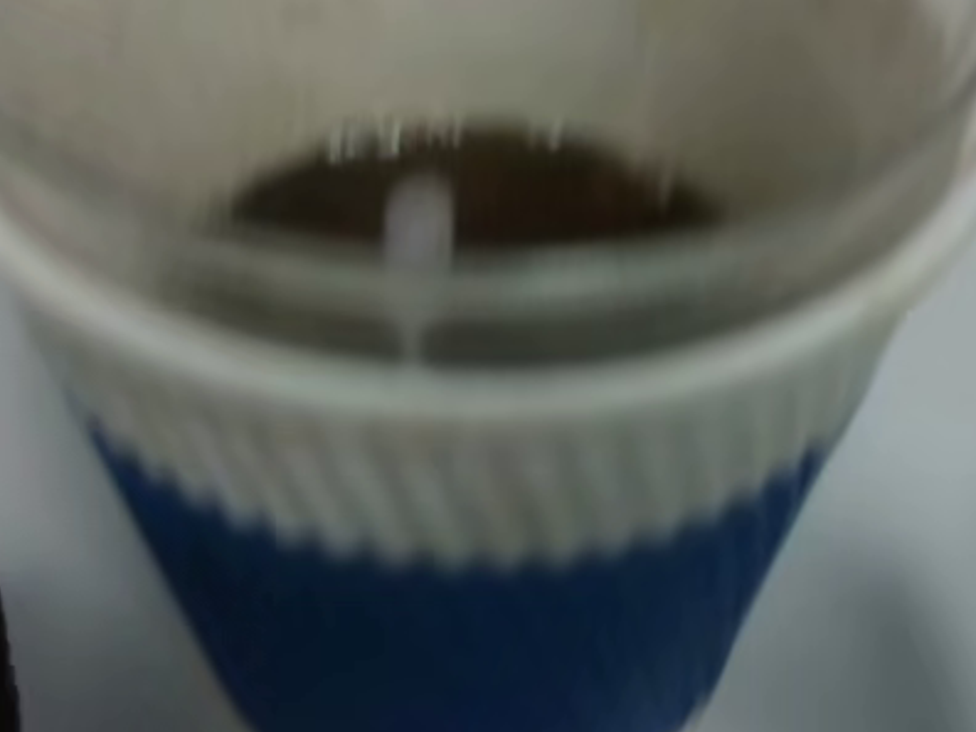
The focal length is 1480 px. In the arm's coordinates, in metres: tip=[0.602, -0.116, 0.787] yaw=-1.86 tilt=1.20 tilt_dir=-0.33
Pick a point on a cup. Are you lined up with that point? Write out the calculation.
Cup: pixel (462, 511)
Spot straight below the gripper: (643, 660)
Gap right in the picture ~ -0.015 m
Gap up in the picture ~ -0.005 m (as if seen from straight overhead; perspective puts the point's pixel above the landing spot)
Picture right, in the arm's axes = (cos(yaw), sin(yaw)) = (cos(-1.86), sin(-1.86)) = (-0.285, -0.958)
Picture up, in the arm's axes = (-sin(yaw), cos(yaw)) = (0.958, -0.285)
Move = gap right * picture right + gap up * picture up = -0.015 * (-0.285, -0.958) + (-0.005) * (0.958, -0.285) = (-0.001, 0.016) m
Goal = tip + move = (0.602, -0.116) + (-0.001, 0.016) = (0.601, -0.100) m
Distance to move = sqrt((-0.001)**2 + 0.016**2) = 0.016 m
Lined up (within 0.02 m)? 0.016 < 0.02, so yes
